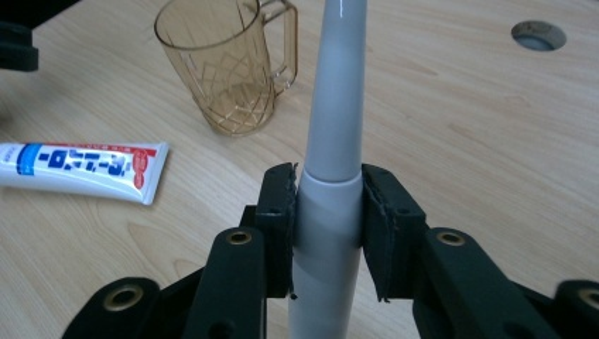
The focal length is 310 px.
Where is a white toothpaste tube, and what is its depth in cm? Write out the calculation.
Location: (98, 170)
Edges: (84, 144), (84, 194)
Span in pixels = 194 − 144 = 50 px
True span ≈ 4.3 cm
Depth = focal length × true span ÷ span in pixels = 310 × 4.3 ÷ 50 = 26.7 cm
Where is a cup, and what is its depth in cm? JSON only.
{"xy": [208, 30], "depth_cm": 25.2}
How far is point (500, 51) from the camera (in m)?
0.305
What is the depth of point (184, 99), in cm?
31.5
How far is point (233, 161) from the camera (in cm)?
27.0
